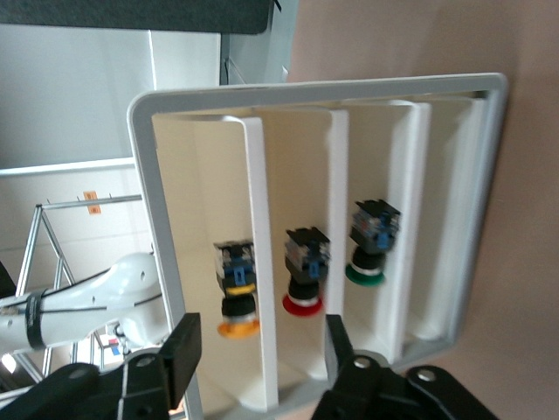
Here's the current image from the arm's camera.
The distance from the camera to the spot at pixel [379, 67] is 0.43 metres.
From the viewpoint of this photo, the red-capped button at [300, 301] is 0.31 metres away.
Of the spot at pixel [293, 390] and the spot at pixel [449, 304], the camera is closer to the spot at pixel [293, 390].
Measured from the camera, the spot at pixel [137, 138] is 0.19 metres away.
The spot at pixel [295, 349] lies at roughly 0.33 metres from the camera.
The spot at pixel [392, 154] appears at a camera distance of 0.30 metres.
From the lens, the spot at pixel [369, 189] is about 0.32 metres away.
